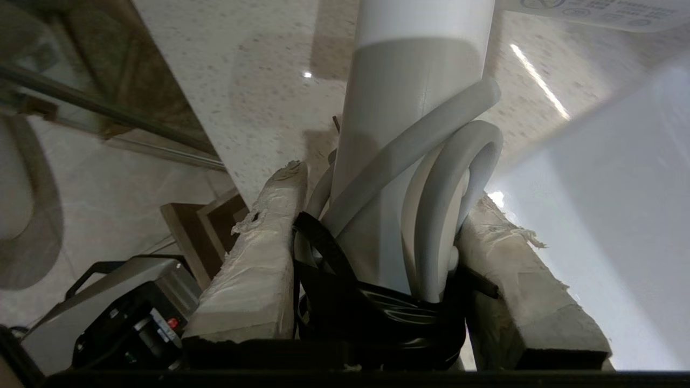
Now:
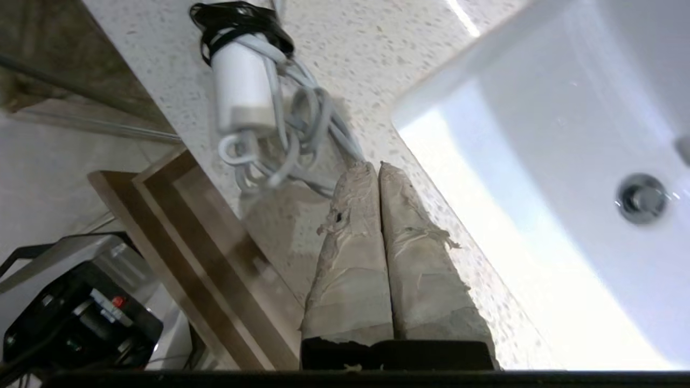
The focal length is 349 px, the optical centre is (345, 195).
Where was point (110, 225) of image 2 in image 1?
[172, 247]
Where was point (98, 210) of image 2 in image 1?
[164, 231]
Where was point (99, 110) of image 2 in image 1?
[175, 141]
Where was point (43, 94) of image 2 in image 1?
[131, 125]
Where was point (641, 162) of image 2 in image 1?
out of view
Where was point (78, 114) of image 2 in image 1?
[157, 143]
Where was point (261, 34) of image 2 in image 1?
moved
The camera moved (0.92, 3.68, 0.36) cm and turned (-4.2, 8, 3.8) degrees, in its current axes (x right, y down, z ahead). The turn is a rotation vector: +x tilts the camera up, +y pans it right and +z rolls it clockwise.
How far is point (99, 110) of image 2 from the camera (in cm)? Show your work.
Match in image 1: (175, 141)
Lens distortion: small
With the camera's turn undone = (175, 141) rotated by (4.2, -8, -3.8) degrees = (102, 123)
Parallax in y = 123 − 110 = 13 px
Pixels from centre = 123 − 195 = -72 px
Depth = (focal length × move down − pixels from centre × move ahead) / parallax = (349 × 3.68 − (-72) × 0.36) / 13 = (1284.32 − (-25.92)) / 13 = 1310.24 / 13 = 100.8 cm
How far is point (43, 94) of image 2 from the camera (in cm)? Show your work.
Match in image 1: (131, 125)
Lens distortion: small
With the camera's turn undone = (131, 125) rotated by (4.2, -8, -3.8) degrees = (47, 107)
Parallax in y = 107 − 94 = 13 px
Pixels from centre = 107 − 195 = -88 px
Depth = (focal length × move down − pixels from centre × move ahead) / parallax = (349 × 3.68 − (-88) × 0.36) / 13 = (1284.32 − (-31.68)) / 13 = 1316 / 13 = 101.2 cm
